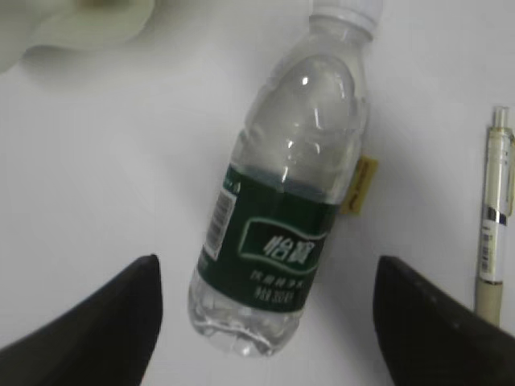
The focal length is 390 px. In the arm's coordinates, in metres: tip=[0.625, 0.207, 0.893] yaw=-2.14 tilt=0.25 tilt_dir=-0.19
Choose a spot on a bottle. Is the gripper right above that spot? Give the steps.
Bottle: pixel (298, 149)
Spot straight below the gripper: (276, 241)
Gap right in the picture ≈ 0.008 m
Gap up in the picture ≈ 0.041 m
Picture right, in the arm's axes = (cos(yaw), sin(yaw)) = (cos(-2.14), sin(-2.14)) = (-0.539, -0.842)
Picture up, in the arm's axes = (-sin(yaw), cos(yaw)) = (0.842, -0.539)
Move = gap right × picture right + gap up × picture up = 0.008 × (-0.539, -0.842) + 0.041 × (0.842, -0.539) = (0.030, -0.029) m
New position = tip + move = (0.625, 0.207) + (0.030, -0.029) = (0.655, 0.178) m
Distance to move = √(0.030² + (-0.029)²) = 0.042 m
Lined up (within 0.02 m)? 0.042 ≥ 0.02, so no
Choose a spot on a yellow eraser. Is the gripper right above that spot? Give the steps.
Yellow eraser: pixel (367, 165)
Spot straight below the gripper: (276, 241)
Gap right in the picture ≈ 0.046 m
Gap up in the picture ≈ 0.030 m
Picture right, in the arm's axes = (cos(yaw), sin(yaw)) = (cos(-2.14), sin(-2.14)) = (-0.539, -0.842)
Picture up, in the arm's axes = (-sin(yaw), cos(yaw)) = (0.842, -0.539)
Move = gap right × picture right + gap up × picture up = 0.046 × (-0.539, -0.842) + 0.030 × (0.842, -0.539) = (0.000, -0.055) m
New position = tip + move = (0.625, 0.207) + (0.000, -0.055) = (0.625, 0.152) m
Distance to move = √(0.000² + (-0.055)²) = 0.055 m
Lined up (within 0.02 m)? 0.055 ≥ 0.02, so no
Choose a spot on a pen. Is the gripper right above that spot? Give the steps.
Pen: pixel (497, 201)
Spot straight below the gripper: (276, 241)
Gap right in the picture ≈ 0.115 m
Gap up in the picture ≈ 0.012 m
Picture right, in the arm's axes = (cos(yaw), sin(yaw)) = (cos(-2.14), sin(-2.14)) = (-0.539, -0.842)
Picture up, in the arm's axes = (-sin(yaw), cos(yaw)) = (0.842, -0.539)
Move = gap right × picture right + gap up × picture up = 0.115 × (-0.539, -0.842) + 0.012 × (0.842, -0.539) = (-0.052, -0.103) m
New position = tip + move = (0.625, 0.207) + (-0.052, -0.103) = (0.573, 0.104) m
Distance to move = √((-0.052)² + (-0.103)²) = 0.115 m
Lined up (within 0.02 m)? 0.115 ≥ 0.02, so no
